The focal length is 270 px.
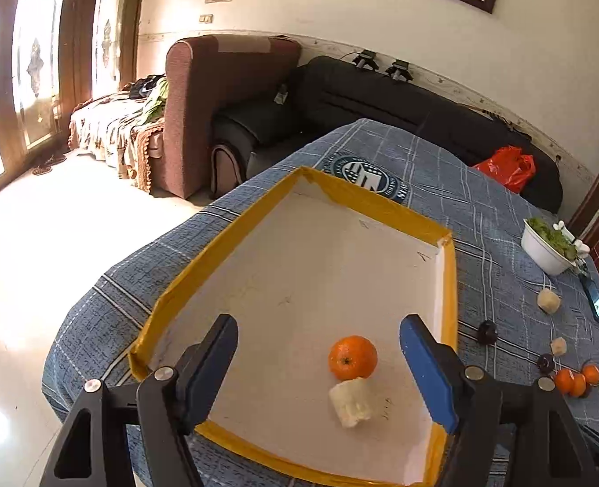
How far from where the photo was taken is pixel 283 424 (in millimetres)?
164

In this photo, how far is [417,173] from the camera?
0.52 m

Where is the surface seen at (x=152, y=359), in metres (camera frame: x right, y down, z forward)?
(-0.110, 0.084, 0.165)

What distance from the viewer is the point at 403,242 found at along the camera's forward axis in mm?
345

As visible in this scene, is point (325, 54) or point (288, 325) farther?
point (325, 54)

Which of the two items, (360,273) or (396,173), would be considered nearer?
(360,273)

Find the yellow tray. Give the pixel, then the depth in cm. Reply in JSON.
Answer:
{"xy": [408, 214], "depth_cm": 33.7}

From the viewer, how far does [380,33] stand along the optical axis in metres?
1.29

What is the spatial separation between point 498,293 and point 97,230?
1683 mm

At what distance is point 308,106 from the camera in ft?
4.87

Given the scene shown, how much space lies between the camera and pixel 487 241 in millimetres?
396

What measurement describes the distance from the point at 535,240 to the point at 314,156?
438 mm

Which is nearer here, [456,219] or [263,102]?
[456,219]

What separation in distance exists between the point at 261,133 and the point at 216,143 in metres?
0.27

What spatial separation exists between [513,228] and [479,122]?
116.0 centimetres

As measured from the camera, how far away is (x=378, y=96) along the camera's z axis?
1.34 meters

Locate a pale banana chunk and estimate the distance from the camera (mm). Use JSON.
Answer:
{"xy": [353, 403], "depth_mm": 161}

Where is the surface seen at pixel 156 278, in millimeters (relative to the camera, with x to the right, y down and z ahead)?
(-133, 31, 225)

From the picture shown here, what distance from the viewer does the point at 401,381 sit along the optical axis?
20.2 cm
